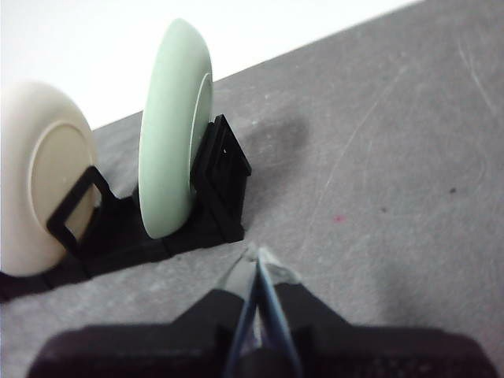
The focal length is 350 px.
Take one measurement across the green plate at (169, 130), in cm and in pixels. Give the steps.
True span ≈ 17.8 cm
Edge pixels: (151, 237), (195, 29)
Apparent span = √((195 - 151)² + (237 - 29)²) = 213 px
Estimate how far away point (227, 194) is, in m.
0.34
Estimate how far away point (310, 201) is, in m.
0.34
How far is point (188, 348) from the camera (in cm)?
5.3
